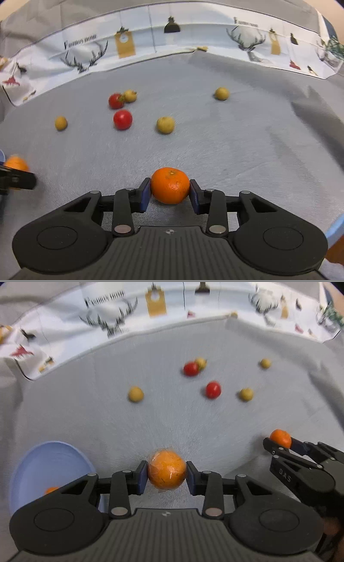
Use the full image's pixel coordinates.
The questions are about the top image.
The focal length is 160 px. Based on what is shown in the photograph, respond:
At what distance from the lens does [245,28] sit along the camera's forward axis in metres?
0.45

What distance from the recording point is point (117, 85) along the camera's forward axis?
0.35 metres

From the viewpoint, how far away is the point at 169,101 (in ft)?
0.96

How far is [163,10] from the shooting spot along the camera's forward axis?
401 mm

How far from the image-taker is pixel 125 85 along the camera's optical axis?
346mm

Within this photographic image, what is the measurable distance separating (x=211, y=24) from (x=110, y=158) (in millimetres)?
549

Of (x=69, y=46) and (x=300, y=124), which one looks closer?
(x=300, y=124)

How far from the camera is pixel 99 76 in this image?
0.40m

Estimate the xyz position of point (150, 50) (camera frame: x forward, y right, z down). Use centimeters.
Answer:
(48.8, -7.1, -32.6)

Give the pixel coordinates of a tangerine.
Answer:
(170,185)

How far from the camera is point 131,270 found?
0.118ft

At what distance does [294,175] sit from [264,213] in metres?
0.16

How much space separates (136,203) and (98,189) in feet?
0.35

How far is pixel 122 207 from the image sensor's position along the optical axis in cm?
7.4

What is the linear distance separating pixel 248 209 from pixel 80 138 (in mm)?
254

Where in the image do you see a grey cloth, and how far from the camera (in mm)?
[236,140], 221 mm

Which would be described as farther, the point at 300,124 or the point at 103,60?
the point at 103,60

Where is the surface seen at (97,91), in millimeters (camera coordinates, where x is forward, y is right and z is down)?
(342, -175, -127)

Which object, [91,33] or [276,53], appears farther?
[276,53]
